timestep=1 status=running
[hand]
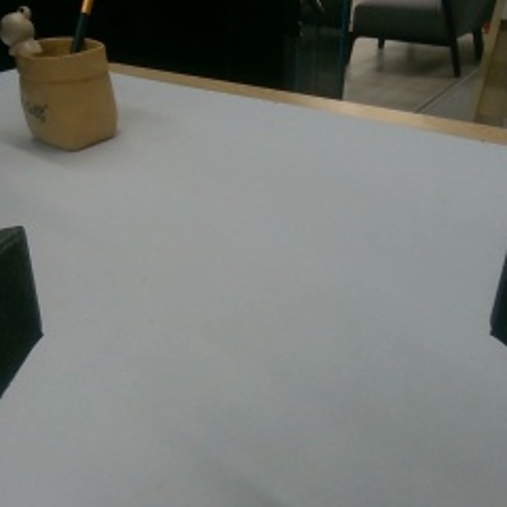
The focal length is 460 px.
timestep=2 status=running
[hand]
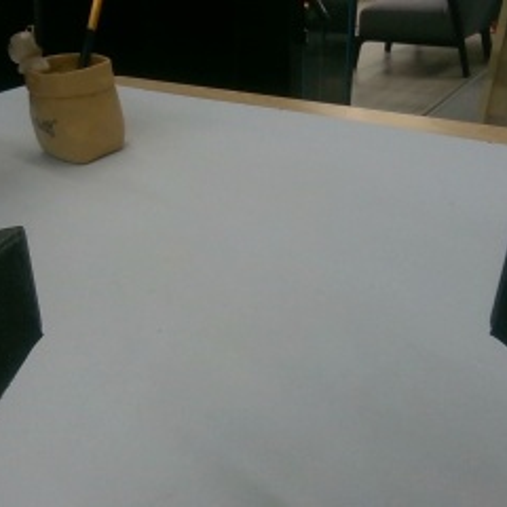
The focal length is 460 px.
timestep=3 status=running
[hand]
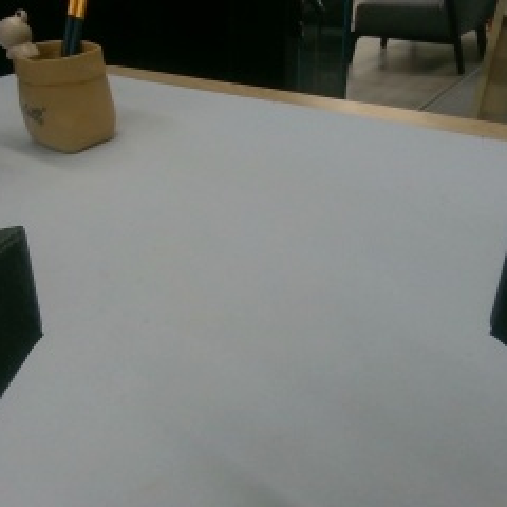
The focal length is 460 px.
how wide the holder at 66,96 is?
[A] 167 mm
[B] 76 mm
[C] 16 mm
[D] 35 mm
B
